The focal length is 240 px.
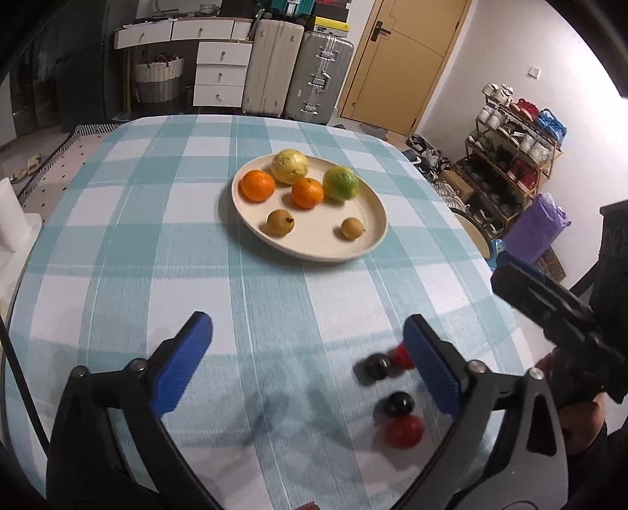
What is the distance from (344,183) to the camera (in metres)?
0.301

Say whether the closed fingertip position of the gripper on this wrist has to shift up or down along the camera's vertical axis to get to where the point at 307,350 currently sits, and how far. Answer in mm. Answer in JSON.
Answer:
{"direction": "down", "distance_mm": 54}

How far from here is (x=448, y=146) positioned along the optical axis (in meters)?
1.915

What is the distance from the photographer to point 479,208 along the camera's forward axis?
1.398 metres

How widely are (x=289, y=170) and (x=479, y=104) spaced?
227.7 centimetres

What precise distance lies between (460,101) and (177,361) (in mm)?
2608

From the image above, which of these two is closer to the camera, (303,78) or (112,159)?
(112,159)

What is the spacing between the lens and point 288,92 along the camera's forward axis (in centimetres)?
141.1

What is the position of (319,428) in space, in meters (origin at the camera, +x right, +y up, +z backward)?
(0.009, -0.142, -0.148)

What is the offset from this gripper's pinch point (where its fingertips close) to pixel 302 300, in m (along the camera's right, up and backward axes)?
(-0.005, -0.017, -0.092)

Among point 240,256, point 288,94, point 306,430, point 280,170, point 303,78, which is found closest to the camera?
point 306,430

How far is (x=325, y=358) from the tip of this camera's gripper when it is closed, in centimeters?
8.7

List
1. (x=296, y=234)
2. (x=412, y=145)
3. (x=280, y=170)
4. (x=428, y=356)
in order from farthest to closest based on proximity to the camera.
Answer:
(x=412, y=145) > (x=280, y=170) > (x=296, y=234) > (x=428, y=356)

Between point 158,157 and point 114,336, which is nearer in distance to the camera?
point 114,336

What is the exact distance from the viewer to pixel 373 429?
153 mm

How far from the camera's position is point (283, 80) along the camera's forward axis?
1314 millimetres

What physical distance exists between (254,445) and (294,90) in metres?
1.736

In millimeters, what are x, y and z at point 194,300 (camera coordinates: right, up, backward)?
(-100, -48, -193)

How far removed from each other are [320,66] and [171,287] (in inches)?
63.62

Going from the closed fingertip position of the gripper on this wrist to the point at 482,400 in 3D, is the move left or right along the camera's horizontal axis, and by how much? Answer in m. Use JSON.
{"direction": "right", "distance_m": 0.054}

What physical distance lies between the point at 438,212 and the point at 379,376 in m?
0.353

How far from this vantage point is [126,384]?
52 mm

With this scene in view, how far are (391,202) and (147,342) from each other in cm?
38.5

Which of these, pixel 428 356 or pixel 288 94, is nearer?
pixel 428 356

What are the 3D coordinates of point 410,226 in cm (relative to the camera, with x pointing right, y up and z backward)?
(16.0, 3.1, -35.3)

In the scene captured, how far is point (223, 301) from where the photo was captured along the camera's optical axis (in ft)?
0.661

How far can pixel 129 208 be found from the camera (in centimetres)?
23.5
